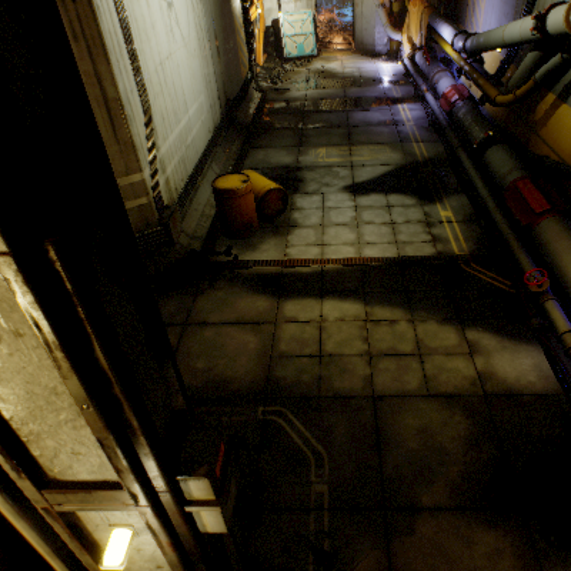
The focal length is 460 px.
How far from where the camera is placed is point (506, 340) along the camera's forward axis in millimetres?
6815

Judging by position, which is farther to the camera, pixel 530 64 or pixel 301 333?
pixel 530 64

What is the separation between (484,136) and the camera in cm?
1114

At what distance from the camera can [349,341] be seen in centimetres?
712

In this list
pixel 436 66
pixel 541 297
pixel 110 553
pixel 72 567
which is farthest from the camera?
pixel 436 66

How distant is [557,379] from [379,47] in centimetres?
2036

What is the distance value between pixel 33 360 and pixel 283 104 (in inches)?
644

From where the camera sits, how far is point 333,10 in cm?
3233

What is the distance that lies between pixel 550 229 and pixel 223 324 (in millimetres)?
5967

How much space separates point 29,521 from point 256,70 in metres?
19.1

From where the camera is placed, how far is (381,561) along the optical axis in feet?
15.6

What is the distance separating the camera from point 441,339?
697 cm

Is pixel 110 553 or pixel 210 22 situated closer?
pixel 110 553

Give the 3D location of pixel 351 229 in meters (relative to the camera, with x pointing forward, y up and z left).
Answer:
(9.62, 1.23, -1.45)

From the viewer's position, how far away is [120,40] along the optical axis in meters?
6.95

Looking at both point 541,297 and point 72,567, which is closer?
point 72,567

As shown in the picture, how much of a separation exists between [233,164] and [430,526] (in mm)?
10191

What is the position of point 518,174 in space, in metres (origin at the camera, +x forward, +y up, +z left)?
(9.30, 2.38, -5.01)

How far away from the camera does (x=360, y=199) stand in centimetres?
1061

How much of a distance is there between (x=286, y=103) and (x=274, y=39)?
25.4ft

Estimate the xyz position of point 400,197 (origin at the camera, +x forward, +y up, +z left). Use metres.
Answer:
(10.50, 2.09, -2.74)

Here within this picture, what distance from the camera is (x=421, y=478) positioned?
210 inches

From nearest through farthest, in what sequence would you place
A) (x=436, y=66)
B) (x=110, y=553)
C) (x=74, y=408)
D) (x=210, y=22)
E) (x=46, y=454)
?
(x=74, y=408)
(x=46, y=454)
(x=110, y=553)
(x=210, y=22)
(x=436, y=66)
